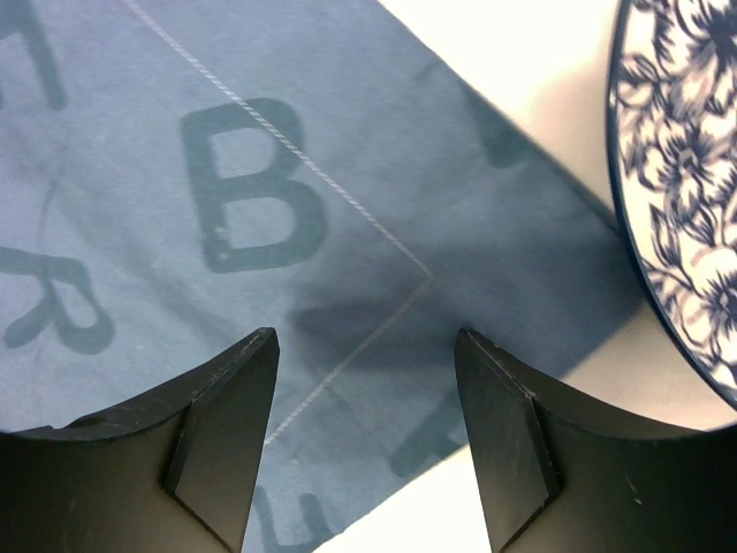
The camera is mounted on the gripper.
Am I right that the plate at (x=691, y=173) is closer to the camera than point (x=343, y=356), or not? (yes/no)
yes
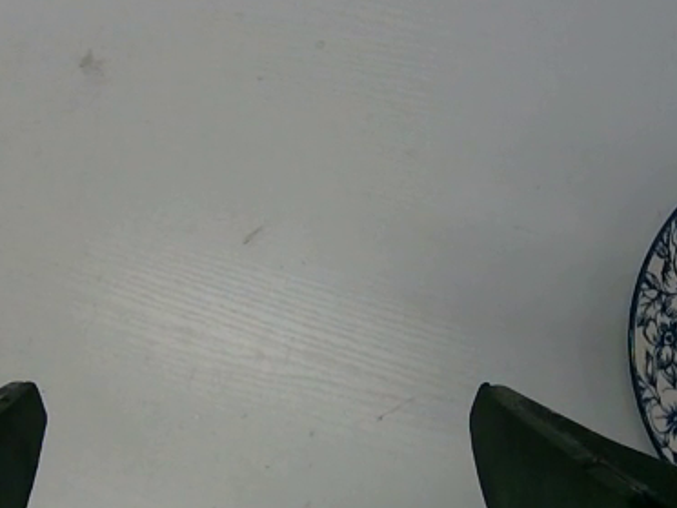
Am I right that point (x=646, y=470) is closer to the camera than point (x=352, y=152), or not? (yes/no)
yes
